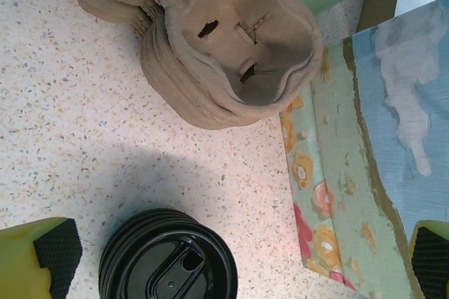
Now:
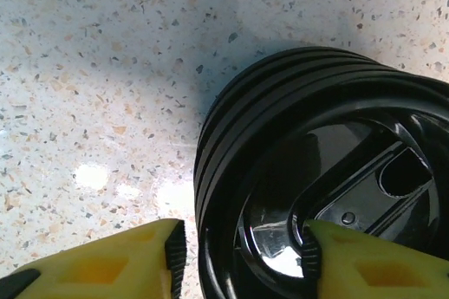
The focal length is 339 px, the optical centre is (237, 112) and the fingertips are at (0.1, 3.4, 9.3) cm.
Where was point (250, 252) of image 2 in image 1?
out of view
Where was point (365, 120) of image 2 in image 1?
[174, 239]
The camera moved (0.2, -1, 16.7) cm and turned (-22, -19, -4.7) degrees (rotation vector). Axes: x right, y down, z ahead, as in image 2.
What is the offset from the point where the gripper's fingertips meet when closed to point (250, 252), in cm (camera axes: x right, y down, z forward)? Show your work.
In image 1: out of view, so can't triangulate
Depth ≈ 9.7 cm
Right of the camera = (x - centre x) × depth / focal length = (250 - 237) × 9.7 / 339 = 0.4 cm
Down from the camera = (y - centre y) × depth / focal length = (252 - 112) × 9.7 / 339 = 4.0 cm
Offset = (right, down, depth) - fingertips = (0.4, 4.0, 9.7) - (0.1, 3.4, 9.3) = (0.3, 0.6, 0.4) cm
If I closed now, would that point be between the fingertips? yes
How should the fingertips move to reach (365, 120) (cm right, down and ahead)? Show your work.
In image 1: (174, 239)
Lens distortion: small
With the camera's turn undone = (174, 239) rotated by (22, 19, 4.7) degrees = (285, 101)
Shift in x = 285 - 365 = -80 px
Pixels from centre = 285 - 237 = 48 px
Depth = (focal length × move right - pixels from centre × move ahead) / shift = (339 × 0.2 - 48 × 16.7) / (-80) = (67.8 - 801.6) / (-80) = -733.8 / (-80) = 9.2 cm
Right of the camera = (x - centre x) × depth / focal length = (365 - 237) × 9.2 / 339 = 3.5 cm
Down from the camera = (y - centre y) × depth / focal length = (120 - 112) × 9.2 / 339 = 0.2 cm
Offset = (right, down, depth) - fingertips = (3.5, 0.2, 9.2) - (0.1, 3.4, 9.3) = (3.4, -3.2, -0.1) cm
If I closed now, would that point be between the fingertips? no
